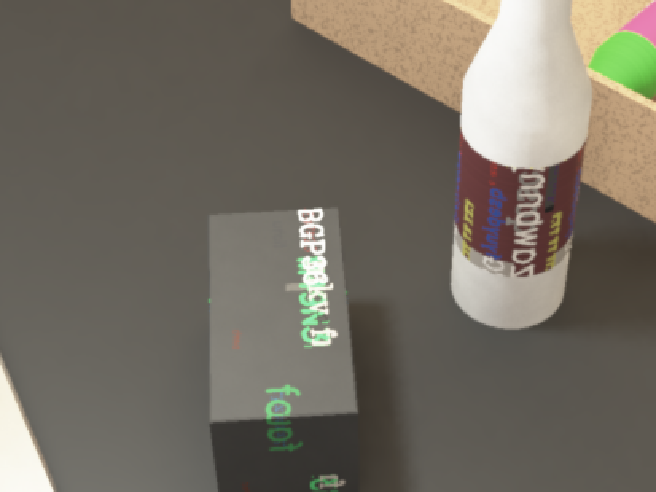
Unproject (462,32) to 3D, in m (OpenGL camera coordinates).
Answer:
(0.076, 0.121, -0.833)

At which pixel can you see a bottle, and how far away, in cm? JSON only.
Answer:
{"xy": [523, 131], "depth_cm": 66.0}

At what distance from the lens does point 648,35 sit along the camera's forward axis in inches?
33.44

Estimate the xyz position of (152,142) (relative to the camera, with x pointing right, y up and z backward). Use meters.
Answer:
(-0.102, 0.060, -0.862)

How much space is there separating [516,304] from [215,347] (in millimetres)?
169

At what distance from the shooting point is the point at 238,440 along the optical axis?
648 mm

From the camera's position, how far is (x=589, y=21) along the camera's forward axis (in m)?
0.928

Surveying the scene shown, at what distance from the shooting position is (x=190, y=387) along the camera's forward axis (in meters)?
0.739

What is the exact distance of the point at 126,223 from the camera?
818mm

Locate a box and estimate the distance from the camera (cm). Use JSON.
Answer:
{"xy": [281, 362], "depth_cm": 65.8}

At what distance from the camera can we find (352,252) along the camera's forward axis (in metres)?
0.800

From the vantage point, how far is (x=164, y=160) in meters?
0.852

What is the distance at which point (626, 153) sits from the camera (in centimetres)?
79.5
